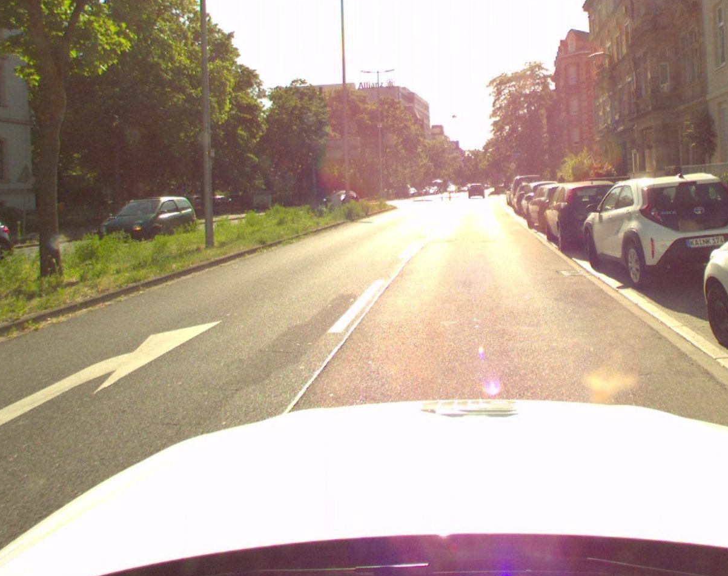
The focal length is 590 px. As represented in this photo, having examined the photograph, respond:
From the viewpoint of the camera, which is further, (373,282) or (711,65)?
(711,65)

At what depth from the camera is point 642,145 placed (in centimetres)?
2789

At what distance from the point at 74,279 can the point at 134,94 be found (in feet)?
114

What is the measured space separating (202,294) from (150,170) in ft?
139

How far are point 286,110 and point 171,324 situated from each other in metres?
54.3

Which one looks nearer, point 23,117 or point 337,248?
point 337,248

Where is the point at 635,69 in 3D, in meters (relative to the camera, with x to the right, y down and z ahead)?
(13.98, -10.93, 27.23)

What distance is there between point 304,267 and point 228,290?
2.23 m

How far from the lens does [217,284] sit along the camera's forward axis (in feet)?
33.3

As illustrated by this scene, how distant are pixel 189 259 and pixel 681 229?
882 cm

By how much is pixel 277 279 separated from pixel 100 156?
36203 millimetres

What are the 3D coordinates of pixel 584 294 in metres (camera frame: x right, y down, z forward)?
(3.04, 0.11, 7.85)

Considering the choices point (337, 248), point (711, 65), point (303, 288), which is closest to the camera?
point (303, 288)

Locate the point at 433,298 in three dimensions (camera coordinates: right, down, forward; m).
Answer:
(0.98, 0.12, 8.17)

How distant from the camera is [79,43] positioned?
9.70m

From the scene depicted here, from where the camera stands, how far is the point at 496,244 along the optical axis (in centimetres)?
1465

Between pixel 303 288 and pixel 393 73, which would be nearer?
pixel 303 288

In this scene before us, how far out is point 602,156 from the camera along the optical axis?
1690 inches

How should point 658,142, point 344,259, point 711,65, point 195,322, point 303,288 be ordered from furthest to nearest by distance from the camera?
point 658,142, point 711,65, point 344,259, point 303,288, point 195,322

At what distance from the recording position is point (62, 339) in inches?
268

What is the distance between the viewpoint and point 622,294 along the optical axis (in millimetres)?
7679

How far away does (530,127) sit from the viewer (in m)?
74.3

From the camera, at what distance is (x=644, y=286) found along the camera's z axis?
774 cm
